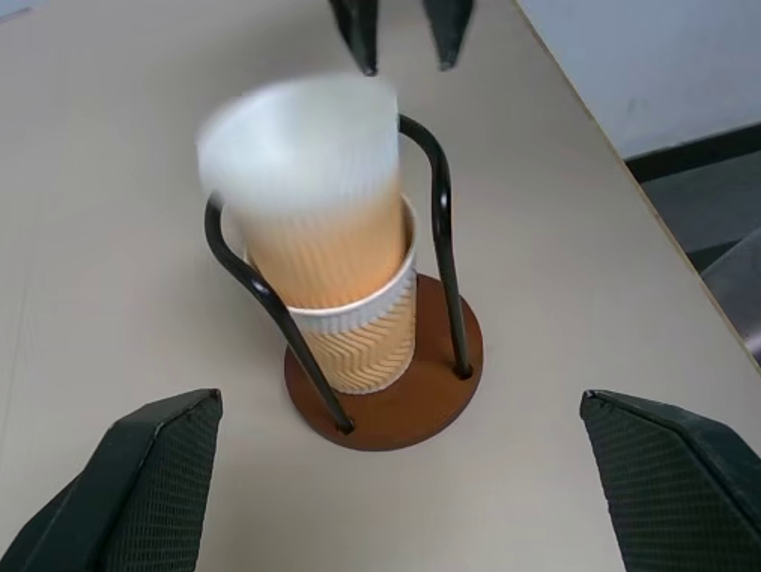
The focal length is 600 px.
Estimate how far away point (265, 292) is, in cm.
20.1
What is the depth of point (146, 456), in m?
0.072
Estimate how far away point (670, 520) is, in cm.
7.7
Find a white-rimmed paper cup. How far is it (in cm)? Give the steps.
Location: (324, 232)
Endpoints: (294, 81), (307, 307)
Size in the image = √((307 - 294)² + (307 - 81)²) = 226 px
Physical size ≈ 8.0 cm
Distance = focal length × physical size / size in the image = 600 × 8.0 / 226 = 21.2 cm
